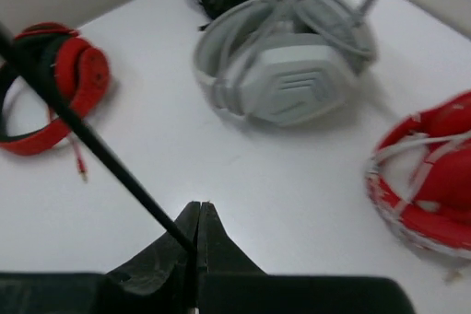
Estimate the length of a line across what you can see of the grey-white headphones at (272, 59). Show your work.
Physical size ≈ 17.8 cm
Edge pixels: (200, 85), (367, 26)
Size in the image = √((367 − 200)² + (85 − 26)²) = 177 px
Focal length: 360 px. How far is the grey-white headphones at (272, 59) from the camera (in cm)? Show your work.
Distance from the camera = focal length × physical size / size in the image = 360 × 17.8 / 177 = 36.2 cm
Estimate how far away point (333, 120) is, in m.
0.404
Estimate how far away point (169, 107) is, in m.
0.462
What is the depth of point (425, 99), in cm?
39.4
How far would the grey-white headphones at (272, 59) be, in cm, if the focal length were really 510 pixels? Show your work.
Distance from the camera = focal length × physical size / size in the image = 510 × 17.8 / 177 = 51.3 cm
